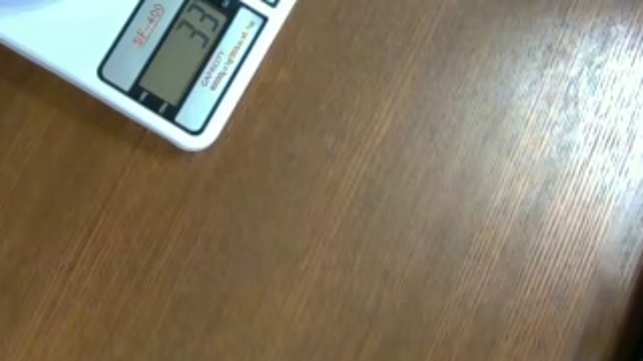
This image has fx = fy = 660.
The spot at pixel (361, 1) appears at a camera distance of 34 cm.
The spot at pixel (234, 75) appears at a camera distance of 31 cm.
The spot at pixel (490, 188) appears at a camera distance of 34 cm.
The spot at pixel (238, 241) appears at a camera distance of 31 cm.
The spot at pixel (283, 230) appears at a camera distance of 32 cm.
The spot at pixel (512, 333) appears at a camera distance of 34 cm.
